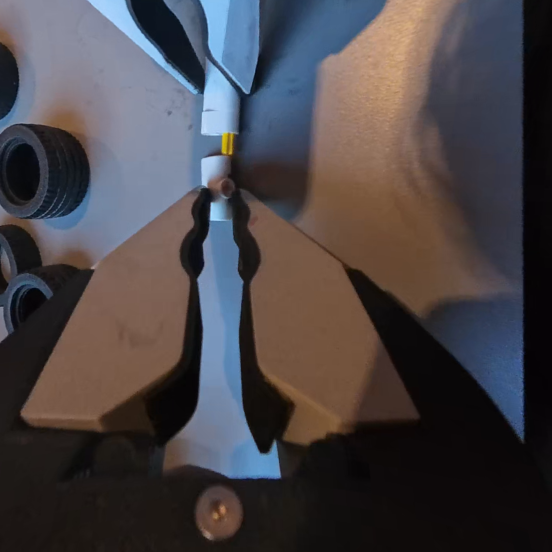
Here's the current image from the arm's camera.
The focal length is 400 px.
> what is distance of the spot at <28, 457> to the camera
That's 5.8 cm.
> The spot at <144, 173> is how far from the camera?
About 16.6 cm.
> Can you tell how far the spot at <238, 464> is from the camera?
Approximately 17.7 cm.
